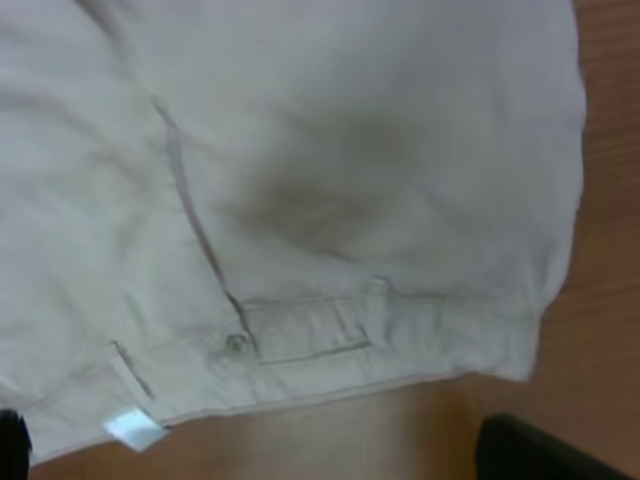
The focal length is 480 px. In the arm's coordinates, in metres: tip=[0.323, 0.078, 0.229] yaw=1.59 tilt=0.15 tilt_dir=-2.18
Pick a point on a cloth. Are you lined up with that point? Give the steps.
Cloth: pixel (194, 206)
Going straight down, the gripper lands at: (298, 196)
Gap right in the image ≈ -0.070 m
Gap up in the image ≈ -0.010 m
Image right, in the arm's axes = (cos(yaw), sin(yaw)) = (cos(1.59), sin(1.59)) = (-0.019, 1.000)
Image up, in the arm's axes = (-sin(yaw), cos(yaw)) = (-1.000, -0.019)
Move = gap right · image right + gap up · image up = -0.070 · (-0.019, 1.000) + (-0.010) · (-1.000, -0.019) = (0.011, -0.070) m
Target = tip + move = (0.323, 0.078) + (0.011, -0.070) = (0.334, 0.008) m
Length of the move = √(0.011² + (-0.070)²) = 0.071 m
Lined up (within 0.02 m)? 0.071 ≥ 0.02, so no
